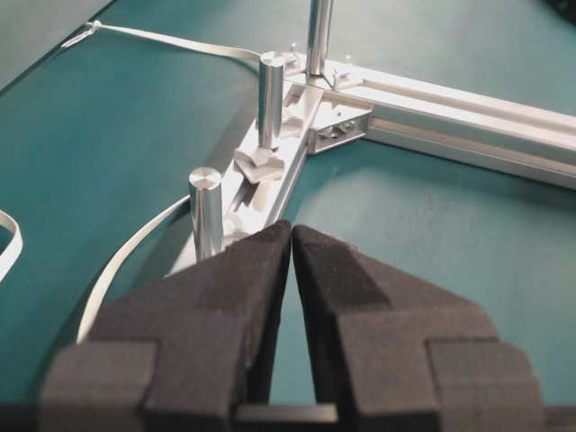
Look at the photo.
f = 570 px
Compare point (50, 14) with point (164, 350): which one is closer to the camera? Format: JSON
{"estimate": "point (164, 350)"}
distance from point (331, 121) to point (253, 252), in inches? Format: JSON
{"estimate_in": 7.8}
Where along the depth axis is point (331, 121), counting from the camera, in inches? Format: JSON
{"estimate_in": 12.3}
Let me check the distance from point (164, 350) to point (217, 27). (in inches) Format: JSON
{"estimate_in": 14.3}
